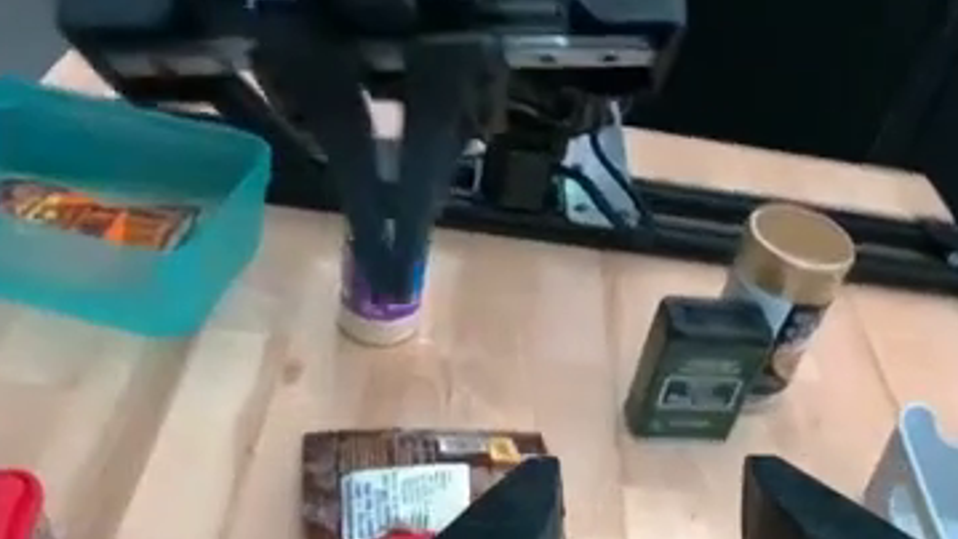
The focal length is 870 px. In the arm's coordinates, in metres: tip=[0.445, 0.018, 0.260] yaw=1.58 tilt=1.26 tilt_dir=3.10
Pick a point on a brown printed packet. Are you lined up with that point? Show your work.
Brown printed packet: at (409, 489)
Where the gripper would land if lowered vertically: below the image
Gap right in the image ≈ -0.054 m
Gap up in the image ≈ 0.203 m
Image right, in the arm's axes = (cos(yaw), sin(yaw)) = (cos(1.58), sin(1.58)) = (-0.009, 1.000)
Image up, in the arm's axes = (-sin(yaw), cos(yaw)) = (-1.000, -0.009)
Move = gap right × image right + gap up × image up = -0.054 × (-0.009, 1.000) + 0.203 × (-1.000, -0.009) = (-0.203, -0.056) m
New position = tip + move = (0.445, 0.018) + (-0.203, -0.056) = (0.242, -0.038) m
Length of the move = √((-0.203)² + (-0.056)²) = 0.211 m
Lined up (within 0.02 m)? 0.211 ≥ 0.02, so no
